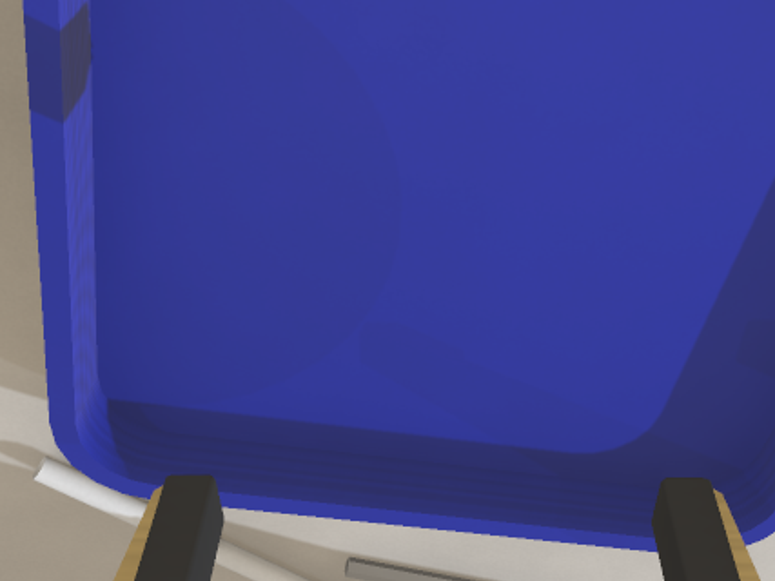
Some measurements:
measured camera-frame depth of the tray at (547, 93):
5.3 inches
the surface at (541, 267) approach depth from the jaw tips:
1.7 inches
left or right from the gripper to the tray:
Right
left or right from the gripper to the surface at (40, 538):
Left
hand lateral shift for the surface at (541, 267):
Right 0.7 inches
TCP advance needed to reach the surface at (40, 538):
1.6 inches
